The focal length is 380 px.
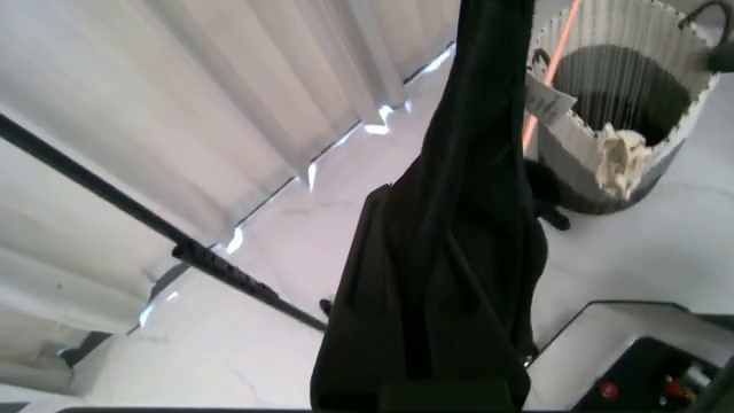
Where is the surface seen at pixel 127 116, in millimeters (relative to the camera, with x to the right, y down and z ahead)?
(-754, -291, 1161)

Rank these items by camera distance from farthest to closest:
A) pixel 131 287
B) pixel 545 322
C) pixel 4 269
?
pixel 131 287 → pixel 4 269 → pixel 545 322

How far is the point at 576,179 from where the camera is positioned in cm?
96.2

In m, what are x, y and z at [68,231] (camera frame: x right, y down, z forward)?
(-1.015, 0.078, 1.247)

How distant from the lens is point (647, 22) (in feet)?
2.963

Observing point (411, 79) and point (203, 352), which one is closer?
point (203, 352)

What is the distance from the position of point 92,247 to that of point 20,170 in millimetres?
373

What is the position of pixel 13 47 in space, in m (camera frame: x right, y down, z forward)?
(-0.883, -0.402, 0.917)

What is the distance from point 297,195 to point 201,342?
0.686m

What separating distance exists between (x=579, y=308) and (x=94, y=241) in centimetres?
160.1

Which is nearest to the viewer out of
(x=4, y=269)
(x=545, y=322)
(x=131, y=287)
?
(x=545, y=322)

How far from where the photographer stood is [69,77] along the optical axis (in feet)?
3.330

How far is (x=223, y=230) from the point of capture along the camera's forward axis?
1555mm

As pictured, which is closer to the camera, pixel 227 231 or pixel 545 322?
pixel 545 322

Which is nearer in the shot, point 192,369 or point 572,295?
point 572,295

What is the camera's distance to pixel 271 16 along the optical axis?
1245 mm

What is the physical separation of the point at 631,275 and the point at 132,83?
5.050ft

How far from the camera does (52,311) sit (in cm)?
126.0

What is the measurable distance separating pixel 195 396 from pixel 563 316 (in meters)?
1.222

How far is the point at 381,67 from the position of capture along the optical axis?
4.892 ft

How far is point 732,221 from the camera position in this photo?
0.981m

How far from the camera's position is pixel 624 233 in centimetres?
105.7

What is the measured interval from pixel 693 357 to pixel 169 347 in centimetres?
164.7
